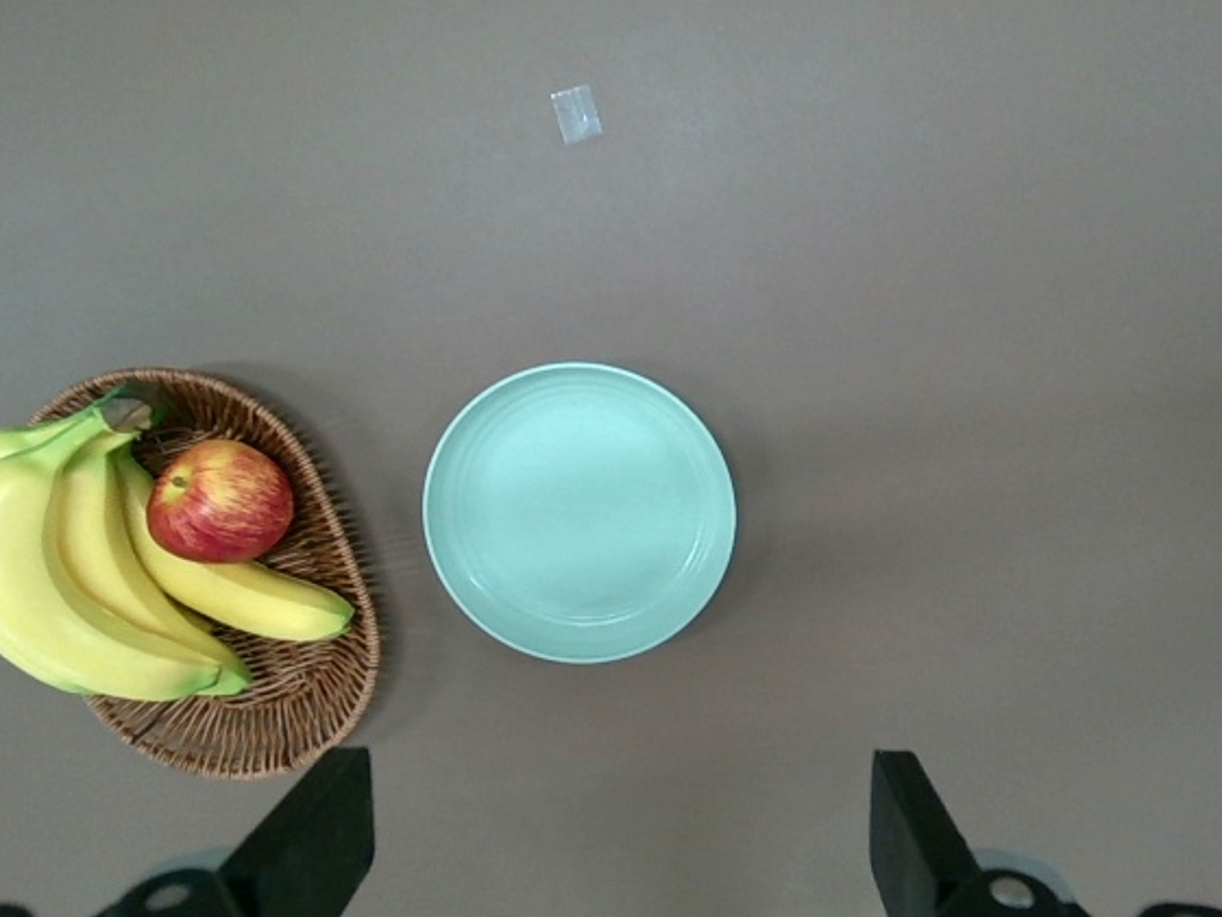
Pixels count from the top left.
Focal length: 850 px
When handing tools across in bottom-to-top image order, which of the red-yellow apple or the small pale tag located at [578, 114] passes over last? The small pale tag.
Gust hitting the red-yellow apple on its outward-facing side: would it move left or right in the photo? Right.
Suppose the picture is shown in a mirror. Does the red-yellow apple then appear on the left? No.
